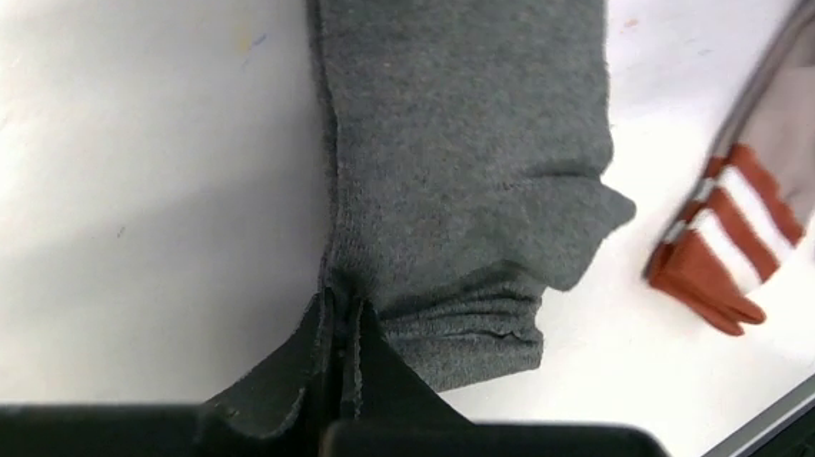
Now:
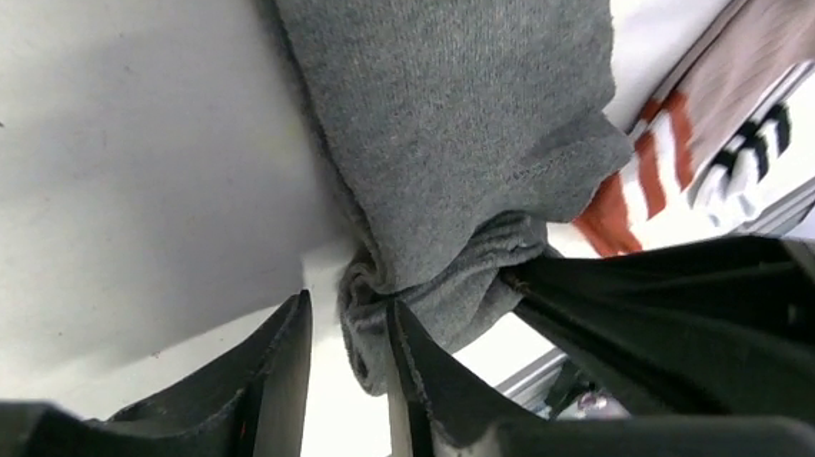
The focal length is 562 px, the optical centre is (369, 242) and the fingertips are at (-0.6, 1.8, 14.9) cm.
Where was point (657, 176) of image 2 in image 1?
[751, 233]
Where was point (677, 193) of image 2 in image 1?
[788, 250]
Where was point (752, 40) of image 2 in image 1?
[812, 83]
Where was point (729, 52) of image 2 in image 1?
[787, 95]
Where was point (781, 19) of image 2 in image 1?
out of view
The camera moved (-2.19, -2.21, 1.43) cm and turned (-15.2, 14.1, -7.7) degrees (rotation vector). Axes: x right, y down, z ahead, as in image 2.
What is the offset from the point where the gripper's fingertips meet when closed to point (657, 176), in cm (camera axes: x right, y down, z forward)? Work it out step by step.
Same point in image 1: (751, 233)
Lens distortion: small
With the camera's turn undone = (751, 233) rotated by (15.2, -14.1, 7.7) degrees = (589, 129)
Disparity in x = 589 - 657 = -68 px
Pixels from centre = 589 - 369 = 220 px
Depth = (focal length * move right - pixels from centre * move ahead) / disparity = (562 * (-2.19) - 220 * 1.43) / (-68) = (-1230.78 - 314.6) / (-68) = -1545.38 / (-68) = 22.7 cm
Right of the camera = (x - centre x) * depth / focal length = (657 - 369) * 22.7 / 562 = 11.6 cm
Down from the camera = (y - centre y) * depth / focal length = (176 - 242) * 22.7 / 562 = -2.7 cm
From the fingertips = (right, down, depth) - fingertips = (11.6, -2.7, 22.7) - (-0.6, 1.8, 14.9) = (12.2, -4.5, 7.8) cm
Is that point where the fingertips would close? no
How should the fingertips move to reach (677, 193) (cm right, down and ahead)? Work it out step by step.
Same point in image 1: (788, 250)
Lens distortion: small
With the camera's turn undone = (788, 250) rotated by (15.2, -14.1, 7.7) degrees = (613, 149)
Disparity in x = 613 - 677 = -64 px
Pixels from centre = 613 - 369 = 244 px
Depth = (focal length * move right - pixels from centre * move ahead) / disparity = (562 * (-2.19) - 244 * 1.43) / (-64) = (-1230.78 - 348.92) / (-64) = -1579.7 / (-64) = 24.7 cm
Right of the camera: about 13.7 cm
Down from the camera: about -2.2 cm
From the fingertips = (right, down, depth) - fingertips = (13.7, -2.2, 24.7) - (-0.6, 1.8, 14.9) = (14.3, -4.0, 9.8) cm
Is that point where the fingertips would close? no
